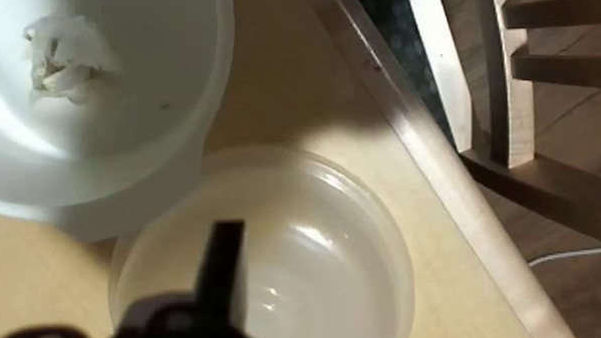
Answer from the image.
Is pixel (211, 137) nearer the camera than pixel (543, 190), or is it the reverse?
Pixel (211, 137)
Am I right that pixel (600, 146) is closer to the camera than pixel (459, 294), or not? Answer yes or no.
No
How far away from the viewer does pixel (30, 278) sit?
49.3 cm
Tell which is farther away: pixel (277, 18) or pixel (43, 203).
Pixel (277, 18)
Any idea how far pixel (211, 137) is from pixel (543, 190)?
29.2 cm
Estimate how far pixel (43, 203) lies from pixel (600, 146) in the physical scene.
109.3 cm
